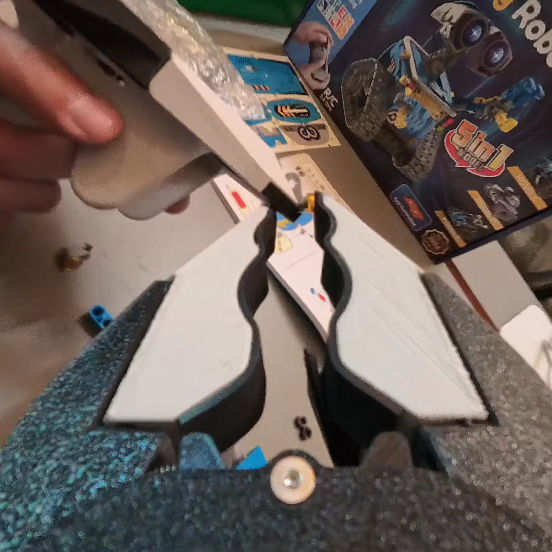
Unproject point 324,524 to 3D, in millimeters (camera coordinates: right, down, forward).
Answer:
(7, 31, 50)

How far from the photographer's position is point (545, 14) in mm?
253

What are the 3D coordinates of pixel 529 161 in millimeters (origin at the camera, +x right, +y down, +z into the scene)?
(225, -103, 305)

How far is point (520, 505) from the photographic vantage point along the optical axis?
2.11 inches

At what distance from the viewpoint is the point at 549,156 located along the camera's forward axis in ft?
0.96

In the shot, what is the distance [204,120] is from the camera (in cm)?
12.2

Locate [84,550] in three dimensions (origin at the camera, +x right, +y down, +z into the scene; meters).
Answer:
(-0.023, 0.032, 0.050)

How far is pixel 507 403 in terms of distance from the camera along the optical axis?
0.214 feet

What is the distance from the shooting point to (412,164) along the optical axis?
383 millimetres

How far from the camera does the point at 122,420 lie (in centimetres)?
6.8

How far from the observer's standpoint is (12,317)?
7.62 inches

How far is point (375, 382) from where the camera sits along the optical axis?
0.07 m
